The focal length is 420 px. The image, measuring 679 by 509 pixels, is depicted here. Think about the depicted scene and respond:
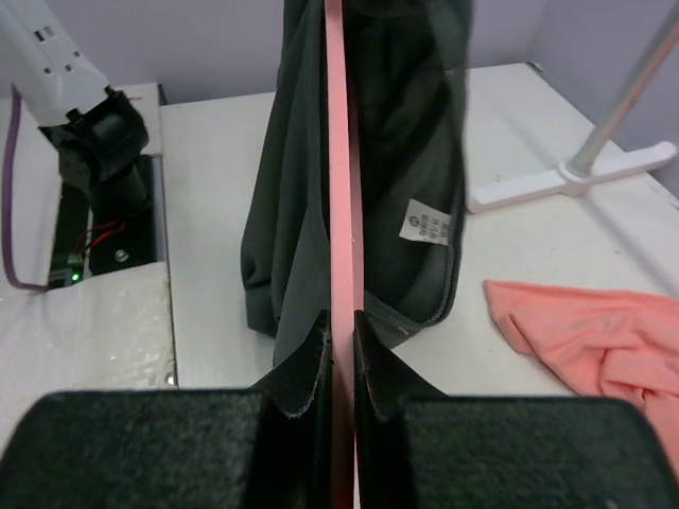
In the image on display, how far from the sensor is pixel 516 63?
2.893 ft

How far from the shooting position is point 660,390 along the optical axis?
37.2 cm

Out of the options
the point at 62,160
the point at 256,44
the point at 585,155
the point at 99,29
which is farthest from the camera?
the point at 256,44

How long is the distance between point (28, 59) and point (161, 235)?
0.212m

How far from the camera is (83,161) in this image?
40.1 centimetres

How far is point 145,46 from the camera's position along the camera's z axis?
0.649 meters

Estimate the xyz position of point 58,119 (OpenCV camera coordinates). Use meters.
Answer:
(-0.268, -0.131, 0.382)

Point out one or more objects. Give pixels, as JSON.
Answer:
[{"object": "hanger bar", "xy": [337, 191]}, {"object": "t-shirt", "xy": [403, 159]}]

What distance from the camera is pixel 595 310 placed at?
45.9 cm

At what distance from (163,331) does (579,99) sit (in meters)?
0.804

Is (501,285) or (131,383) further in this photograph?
(501,285)

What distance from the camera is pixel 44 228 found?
49.8 centimetres

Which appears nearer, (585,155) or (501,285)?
(501,285)

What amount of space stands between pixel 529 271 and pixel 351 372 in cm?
44.3

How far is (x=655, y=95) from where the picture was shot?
2.103 ft

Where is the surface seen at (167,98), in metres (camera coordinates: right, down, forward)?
(-0.315, -0.284, 0.720)

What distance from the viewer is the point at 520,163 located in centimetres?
63.0

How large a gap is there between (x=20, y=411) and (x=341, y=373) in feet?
1.299
